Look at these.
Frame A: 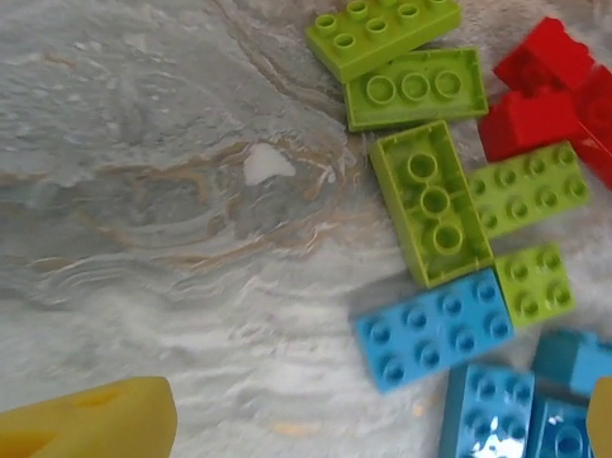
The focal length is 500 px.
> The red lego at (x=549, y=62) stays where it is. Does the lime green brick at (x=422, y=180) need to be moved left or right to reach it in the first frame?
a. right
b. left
a
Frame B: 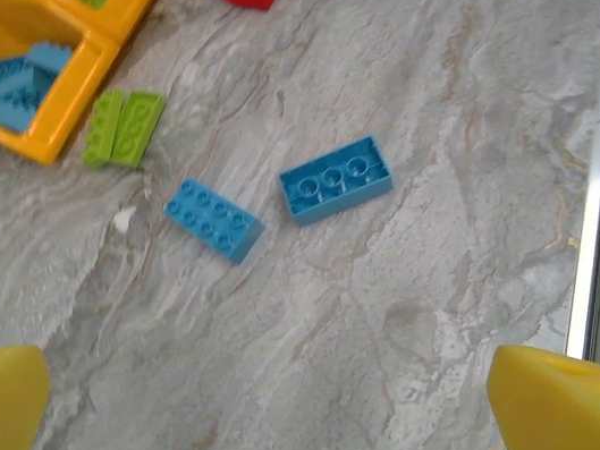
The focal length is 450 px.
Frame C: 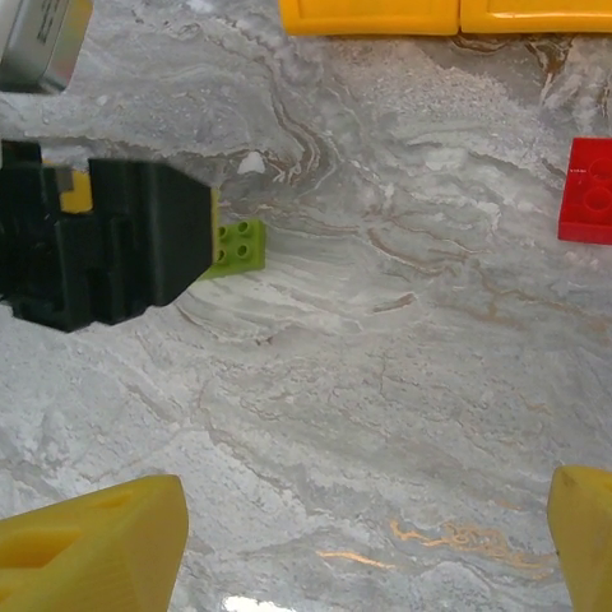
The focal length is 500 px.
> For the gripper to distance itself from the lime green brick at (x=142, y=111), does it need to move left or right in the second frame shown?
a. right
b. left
a
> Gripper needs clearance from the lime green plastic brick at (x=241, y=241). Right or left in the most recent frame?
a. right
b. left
a
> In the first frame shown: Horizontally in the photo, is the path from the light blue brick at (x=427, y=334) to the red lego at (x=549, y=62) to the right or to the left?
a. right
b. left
a
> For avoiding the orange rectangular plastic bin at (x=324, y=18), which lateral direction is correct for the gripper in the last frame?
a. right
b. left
a
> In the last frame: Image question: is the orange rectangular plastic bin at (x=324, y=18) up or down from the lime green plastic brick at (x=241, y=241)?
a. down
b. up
b
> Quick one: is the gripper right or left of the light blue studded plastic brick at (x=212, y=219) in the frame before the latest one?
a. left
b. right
b
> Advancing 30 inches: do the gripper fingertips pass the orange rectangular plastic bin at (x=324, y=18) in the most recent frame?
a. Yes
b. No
a
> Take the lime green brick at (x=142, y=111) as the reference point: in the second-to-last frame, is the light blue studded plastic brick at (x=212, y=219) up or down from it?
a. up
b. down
b
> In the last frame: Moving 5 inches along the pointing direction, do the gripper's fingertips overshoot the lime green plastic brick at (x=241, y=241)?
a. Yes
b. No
b
